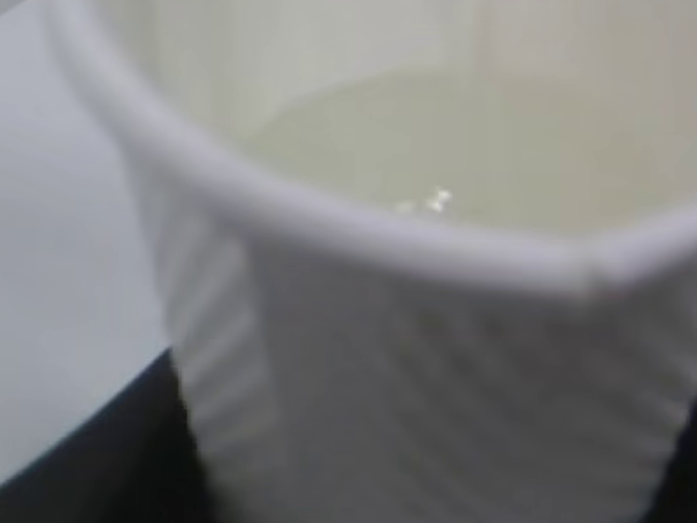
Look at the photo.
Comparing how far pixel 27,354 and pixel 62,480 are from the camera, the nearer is pixel 62,480.
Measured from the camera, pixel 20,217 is 0.369 meters away.
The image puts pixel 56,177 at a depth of 0.386 meters.
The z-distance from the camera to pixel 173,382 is 0.106 meters.
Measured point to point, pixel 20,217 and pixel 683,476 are 0.326 meters apart.
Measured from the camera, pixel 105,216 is 0.363 meters away.
